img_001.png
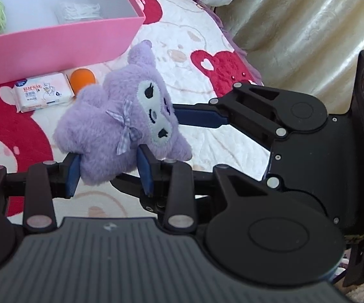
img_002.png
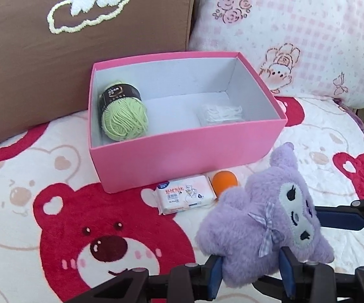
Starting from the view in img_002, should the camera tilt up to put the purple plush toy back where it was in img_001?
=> no
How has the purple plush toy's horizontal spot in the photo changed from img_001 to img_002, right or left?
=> right
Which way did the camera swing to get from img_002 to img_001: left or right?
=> right
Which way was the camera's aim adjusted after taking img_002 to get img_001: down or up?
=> down
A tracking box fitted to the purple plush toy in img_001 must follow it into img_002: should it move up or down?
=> down
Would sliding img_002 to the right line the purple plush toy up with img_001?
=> no
